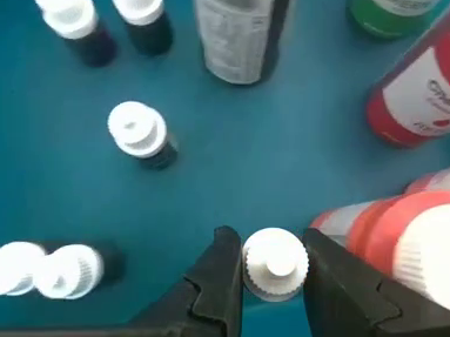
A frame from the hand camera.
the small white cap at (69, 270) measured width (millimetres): 20
